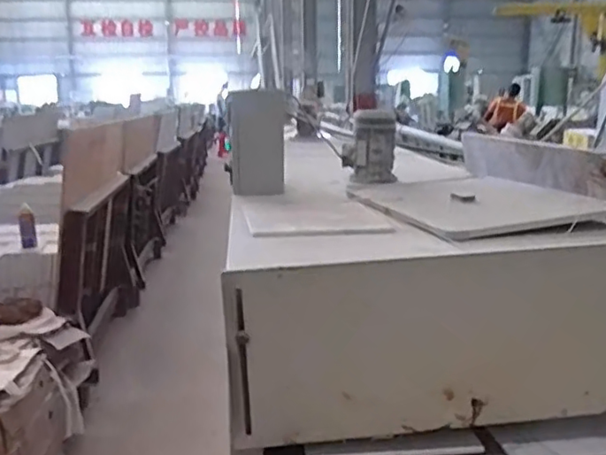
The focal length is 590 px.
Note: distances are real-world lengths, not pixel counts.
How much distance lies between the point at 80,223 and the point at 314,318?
162.3 cm

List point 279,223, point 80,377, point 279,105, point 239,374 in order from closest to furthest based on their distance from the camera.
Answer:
point 239,374 < point 279,223 < point 279,105 < point 80,377

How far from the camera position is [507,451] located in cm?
100.3

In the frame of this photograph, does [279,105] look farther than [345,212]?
Yes

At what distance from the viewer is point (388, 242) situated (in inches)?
48.51

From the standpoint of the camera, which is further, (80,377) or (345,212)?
(80,377)

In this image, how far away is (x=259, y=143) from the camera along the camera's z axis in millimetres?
1663

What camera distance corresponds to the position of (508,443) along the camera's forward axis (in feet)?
3.31

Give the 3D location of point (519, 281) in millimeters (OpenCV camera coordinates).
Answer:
(344, 86, 941)

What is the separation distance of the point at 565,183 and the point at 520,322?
2.771 ft

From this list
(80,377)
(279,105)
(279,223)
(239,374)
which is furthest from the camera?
(80,377)

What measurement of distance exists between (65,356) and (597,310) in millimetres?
1688

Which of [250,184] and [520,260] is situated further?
[250,184]

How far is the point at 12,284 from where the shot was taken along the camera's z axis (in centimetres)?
239.3

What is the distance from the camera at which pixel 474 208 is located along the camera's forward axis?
1451mm

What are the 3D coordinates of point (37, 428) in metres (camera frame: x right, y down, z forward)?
(-0.766, 0.581, 1.715)

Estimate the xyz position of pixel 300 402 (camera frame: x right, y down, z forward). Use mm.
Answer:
(-4, 280, 951)

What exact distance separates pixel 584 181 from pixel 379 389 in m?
0.79

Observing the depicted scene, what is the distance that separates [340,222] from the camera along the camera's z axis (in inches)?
52.12

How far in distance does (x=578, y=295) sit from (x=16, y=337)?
5.443 feet

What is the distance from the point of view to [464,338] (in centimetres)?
95.8

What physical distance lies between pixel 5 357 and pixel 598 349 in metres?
1.55

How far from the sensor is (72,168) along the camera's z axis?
240.0 centimetres
